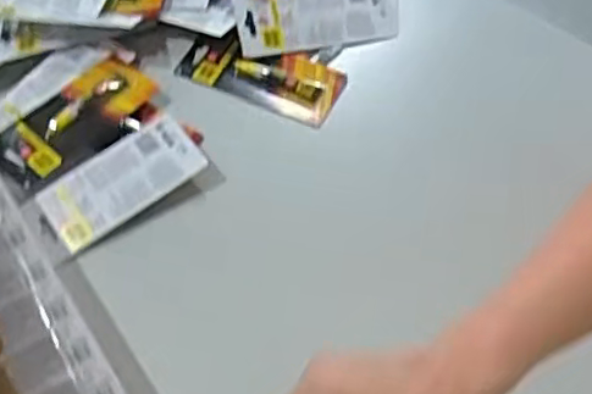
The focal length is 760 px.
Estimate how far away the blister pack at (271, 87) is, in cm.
73.1
